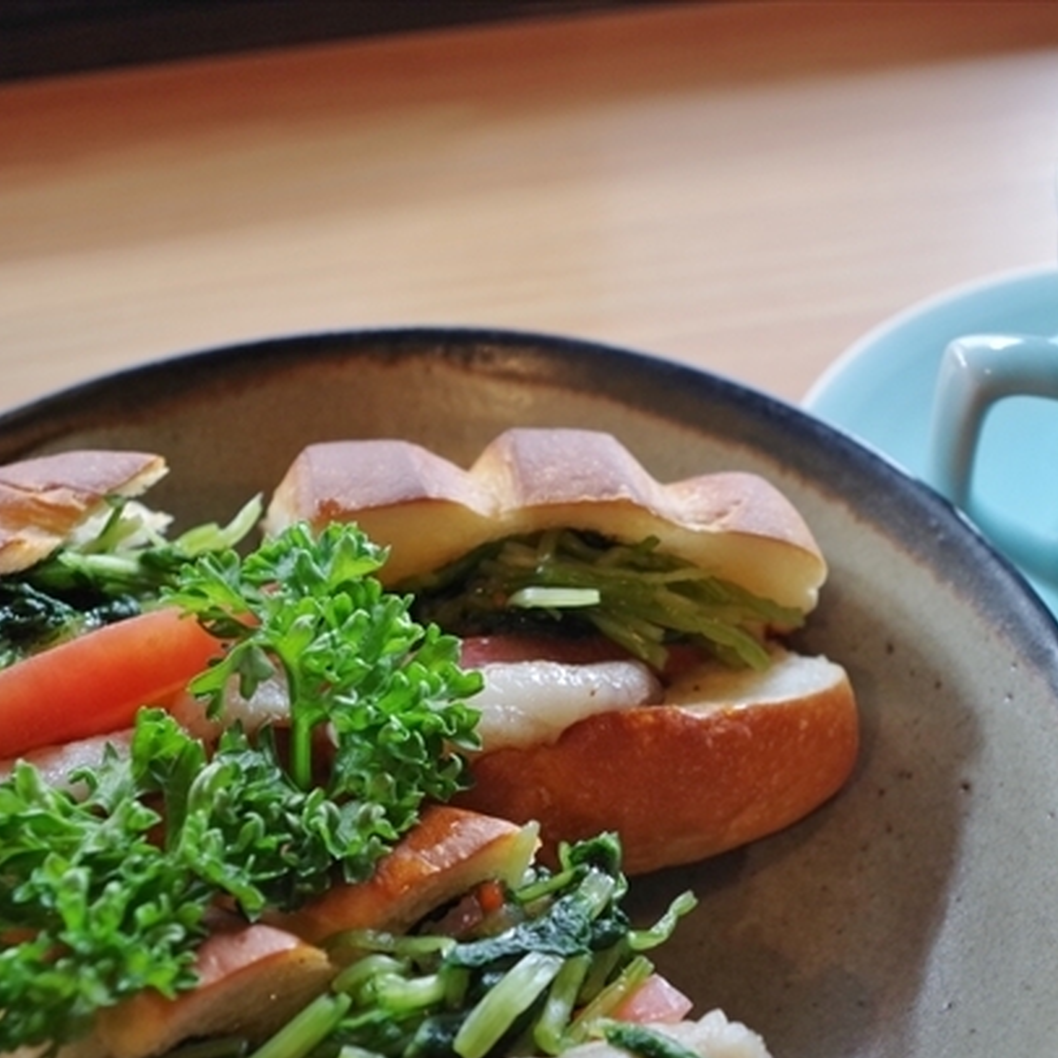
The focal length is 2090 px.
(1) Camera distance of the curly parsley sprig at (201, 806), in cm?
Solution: The estimated depth of the curly parsley sprig at (201, 806) from the camera is 25.8 centimeters.
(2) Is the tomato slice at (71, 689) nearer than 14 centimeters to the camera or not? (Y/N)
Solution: N
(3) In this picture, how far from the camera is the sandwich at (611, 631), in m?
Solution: The sandwich at (611, 631) sits 0.312 meters from the camera.
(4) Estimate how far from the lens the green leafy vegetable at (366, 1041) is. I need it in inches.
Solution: In this image, the depth of the green leafy vegetable at (366, 1041) is roughly 10.0 inches.
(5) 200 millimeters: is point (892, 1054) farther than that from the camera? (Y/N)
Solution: Y
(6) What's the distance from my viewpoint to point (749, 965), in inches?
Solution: The camera sees point (749, 965) at a depth of 11.8 inches.
